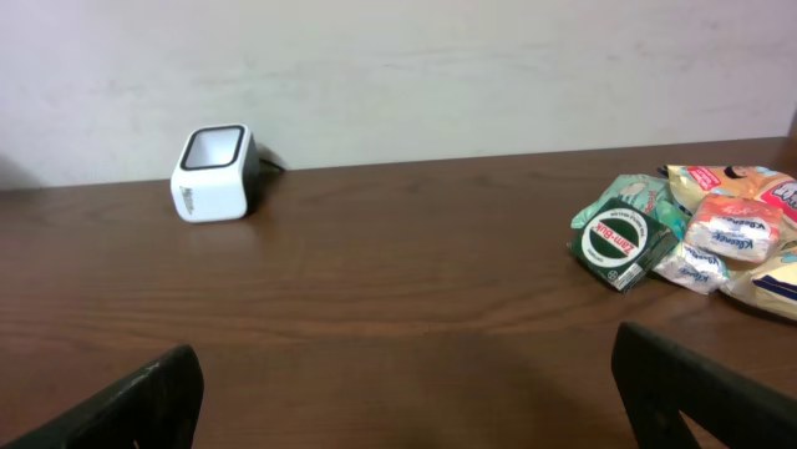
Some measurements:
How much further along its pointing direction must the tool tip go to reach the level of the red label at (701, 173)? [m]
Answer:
It's 0.29m.
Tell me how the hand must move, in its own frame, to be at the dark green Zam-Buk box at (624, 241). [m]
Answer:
The gripper should go 0.19m to the right, 0.08m down and 0.23m forward.
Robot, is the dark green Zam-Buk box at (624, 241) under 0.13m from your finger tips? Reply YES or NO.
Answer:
NO
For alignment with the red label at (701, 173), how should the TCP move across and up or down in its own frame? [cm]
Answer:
The in-plane displacement from the gripper axis to the red label at (701, 173) amounts to 29cm to the right and 4cm down.
